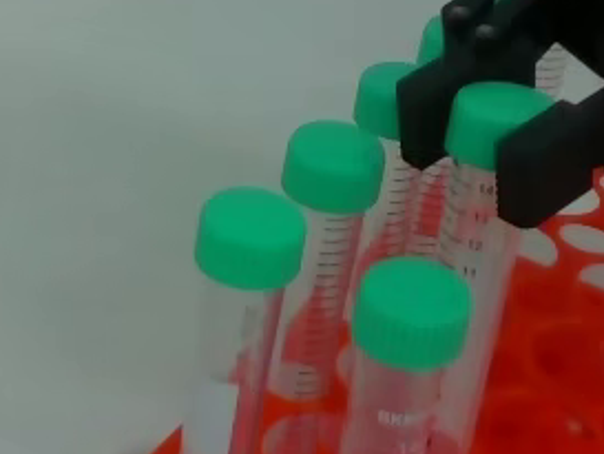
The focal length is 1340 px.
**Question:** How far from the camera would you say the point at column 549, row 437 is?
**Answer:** Roughly 32.4 centimeters.

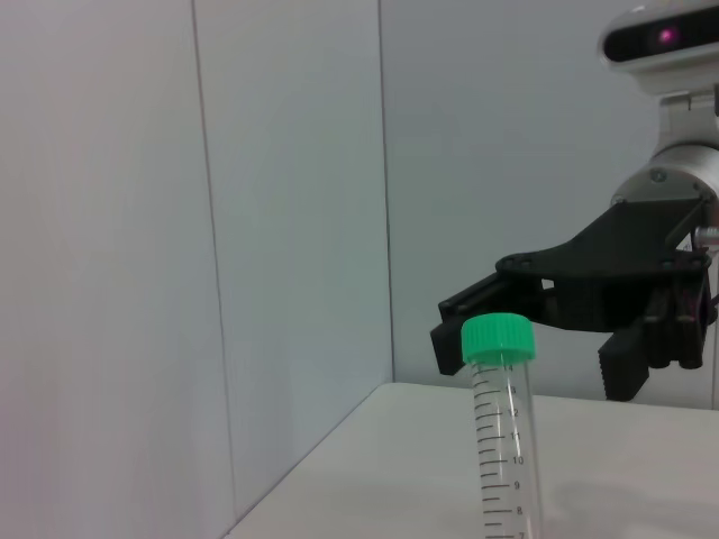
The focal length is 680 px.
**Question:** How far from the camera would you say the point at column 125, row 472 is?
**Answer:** Roughly 46.5 centimeters.

